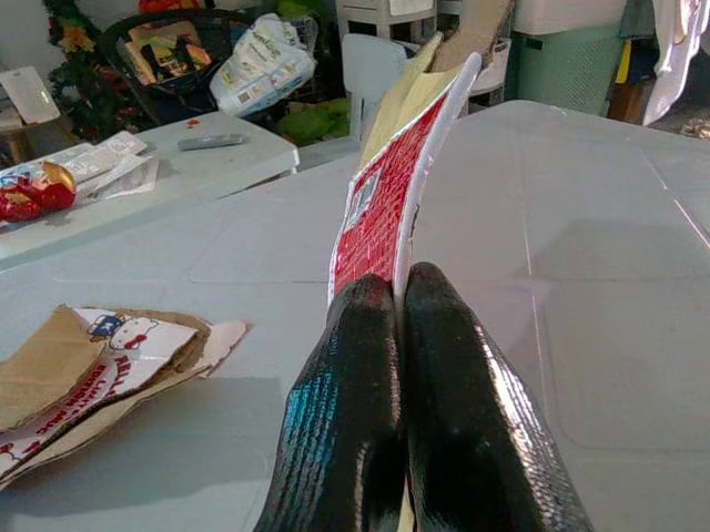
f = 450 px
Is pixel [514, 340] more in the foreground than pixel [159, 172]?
yes
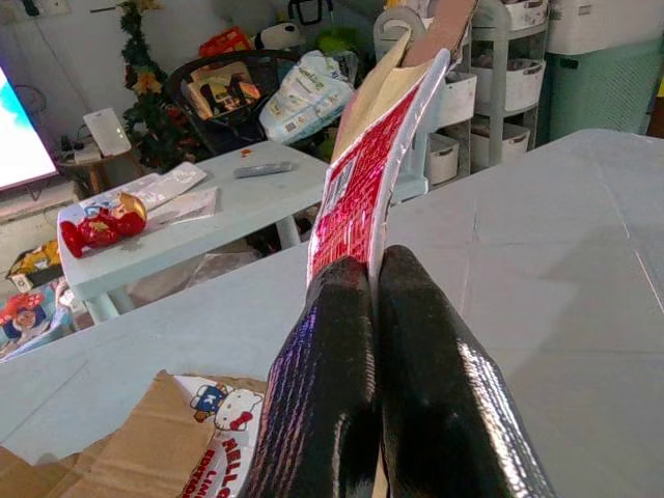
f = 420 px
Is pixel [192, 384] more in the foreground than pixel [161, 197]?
yes
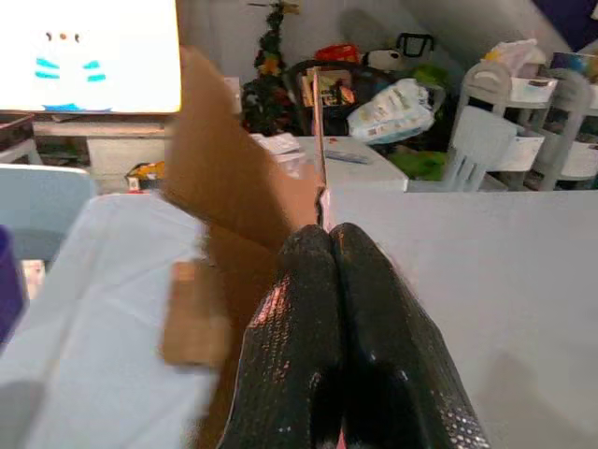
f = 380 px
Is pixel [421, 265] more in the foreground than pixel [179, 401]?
no
